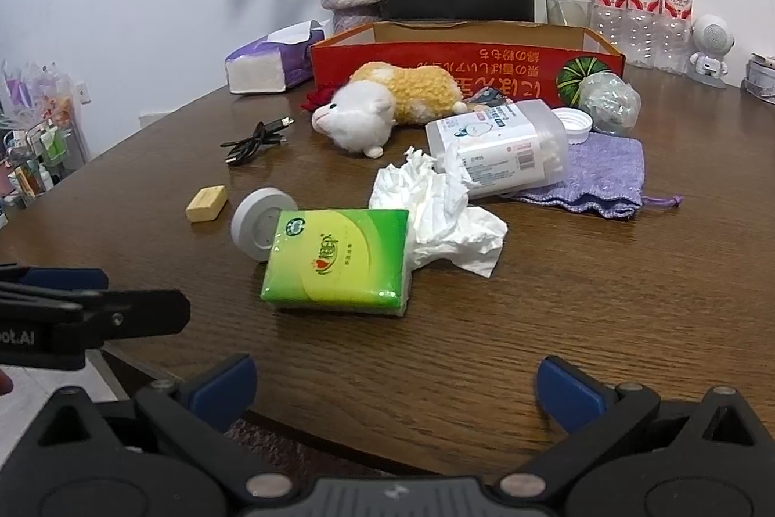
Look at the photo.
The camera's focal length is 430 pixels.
(1) For the tissue pack at 330,258, is its width over 2 in?
A) Yes
B) No
Solution: A)
(2) Along the viewing direction, how far away is the box at 520,59?
A) 10 in
B) 15 in
Solution: B)
(3) What's the range from the camera to the tissue pack at 330,258?
A) 5 in
B) 12 in
C) 8 in
Solution: C)
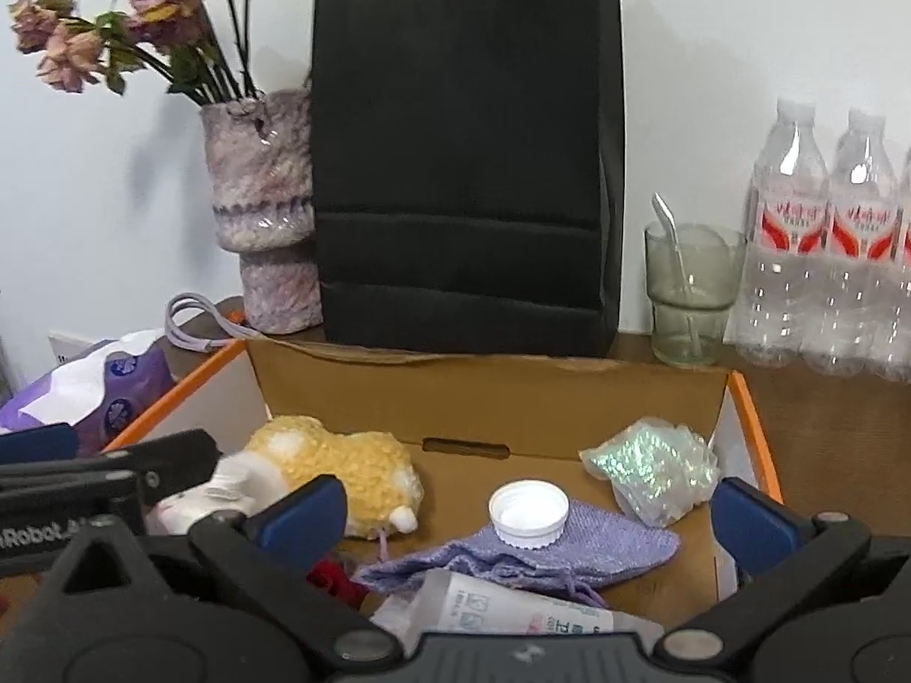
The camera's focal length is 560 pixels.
(4) For the white bottle cap at 527,510, is its width over 0.65 in?
A) No
B) Yes
Solution: B)
(5) Along the viewing direction, how far away is the black paper bag at 468,112?
A) 15 in
B) 28 in
Solution: A)
(6) What's the range from the camera to the white bottle cap at 527,510?
A) 20 in
B) 11 in
Solution: B)
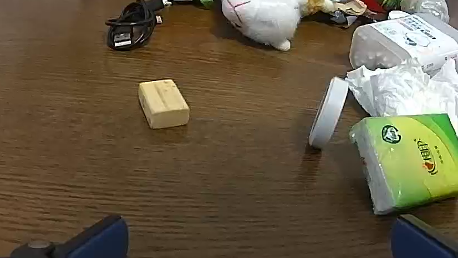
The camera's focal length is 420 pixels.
(7) For the yellow eraser block at 166,108, is its width over 0.5 in?
A) No
B) Yes
Solution: B)
(8) Along the viewing direction, how far away is the yellow eraser block at 166,108?
A) 9 in
B) 13 in
Solution: A)
